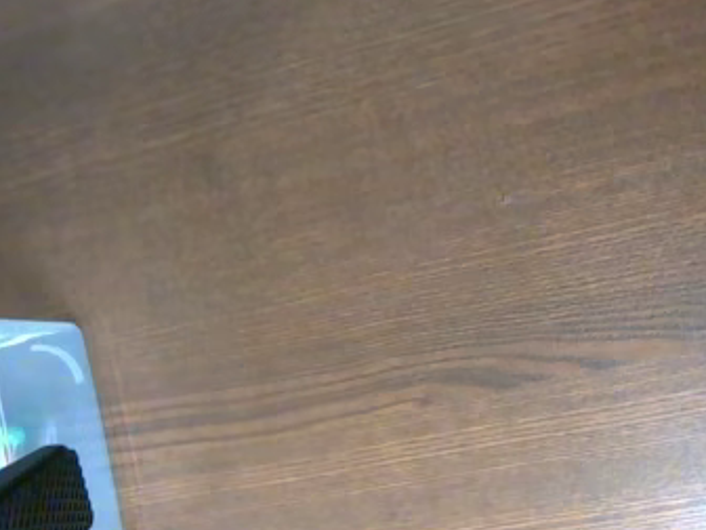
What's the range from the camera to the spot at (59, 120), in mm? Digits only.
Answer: 435
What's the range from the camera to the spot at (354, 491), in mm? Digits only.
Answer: 378
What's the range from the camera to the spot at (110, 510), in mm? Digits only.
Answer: 407
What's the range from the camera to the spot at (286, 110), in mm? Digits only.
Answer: 397
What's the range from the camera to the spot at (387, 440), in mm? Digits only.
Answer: 374
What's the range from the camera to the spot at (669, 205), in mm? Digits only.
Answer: 342
